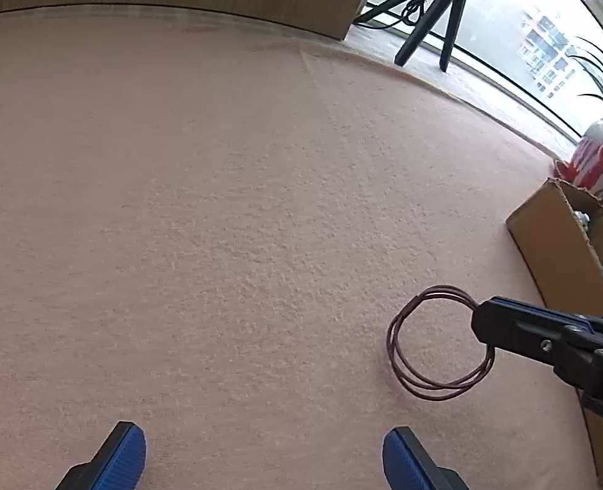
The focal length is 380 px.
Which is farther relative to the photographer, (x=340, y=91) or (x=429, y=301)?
(x=340, y=91)

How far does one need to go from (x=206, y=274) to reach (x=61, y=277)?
63 mm

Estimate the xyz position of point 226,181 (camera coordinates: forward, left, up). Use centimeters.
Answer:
(20.0, 3.9, 3.4)

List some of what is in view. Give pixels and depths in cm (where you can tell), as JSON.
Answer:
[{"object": "band", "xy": [439, 346]}, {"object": "tripod", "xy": [433, 18], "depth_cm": 41.5}]

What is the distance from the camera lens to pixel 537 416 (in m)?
0.202

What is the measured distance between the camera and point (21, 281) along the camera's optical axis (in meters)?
0.126

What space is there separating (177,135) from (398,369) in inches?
6.78

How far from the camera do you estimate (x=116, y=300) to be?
140 mm

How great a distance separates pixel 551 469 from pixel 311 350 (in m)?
0.190

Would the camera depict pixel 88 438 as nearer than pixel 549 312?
Yes

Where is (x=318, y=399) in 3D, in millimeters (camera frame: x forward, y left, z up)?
(150, -8, -63)

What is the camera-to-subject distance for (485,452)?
169mm

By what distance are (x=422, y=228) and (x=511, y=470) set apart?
16.1 centimetres

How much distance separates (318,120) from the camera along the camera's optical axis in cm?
27.2

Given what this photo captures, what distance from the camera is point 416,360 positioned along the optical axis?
0.183m

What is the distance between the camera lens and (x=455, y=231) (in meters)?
0.265

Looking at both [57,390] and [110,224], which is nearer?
[57,390]

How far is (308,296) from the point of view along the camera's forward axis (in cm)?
17.8
